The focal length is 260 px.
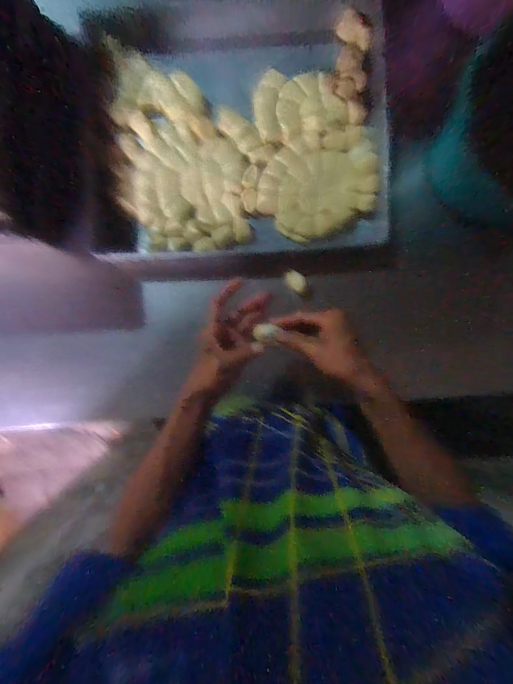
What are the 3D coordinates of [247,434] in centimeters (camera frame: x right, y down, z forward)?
(-1.3, 11.7, 33.7)

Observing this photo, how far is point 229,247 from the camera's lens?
505mm

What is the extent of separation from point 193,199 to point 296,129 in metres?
0.230

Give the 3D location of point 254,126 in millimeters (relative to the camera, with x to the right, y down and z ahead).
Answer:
(-5, -398, 474)

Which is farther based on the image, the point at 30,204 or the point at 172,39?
the point at 172,39

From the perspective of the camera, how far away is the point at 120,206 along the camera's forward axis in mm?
481

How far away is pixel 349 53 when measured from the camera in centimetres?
46.9

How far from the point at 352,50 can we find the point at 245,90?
201mm

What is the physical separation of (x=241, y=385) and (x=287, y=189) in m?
0.370

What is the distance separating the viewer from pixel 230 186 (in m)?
0.477

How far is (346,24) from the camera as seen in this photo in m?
0.459

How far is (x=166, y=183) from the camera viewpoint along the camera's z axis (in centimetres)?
48.1

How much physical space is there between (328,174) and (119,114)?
0.402 metres

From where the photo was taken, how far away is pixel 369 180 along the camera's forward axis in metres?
0.474

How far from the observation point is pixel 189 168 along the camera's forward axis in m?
0.480

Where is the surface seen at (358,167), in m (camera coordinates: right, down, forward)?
(0.185, -0.318, 0.478)

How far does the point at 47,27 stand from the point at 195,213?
0.417 metres

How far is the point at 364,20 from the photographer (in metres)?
0.453

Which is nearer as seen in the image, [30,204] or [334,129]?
[30,204]

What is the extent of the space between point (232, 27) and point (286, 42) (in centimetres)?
10.1
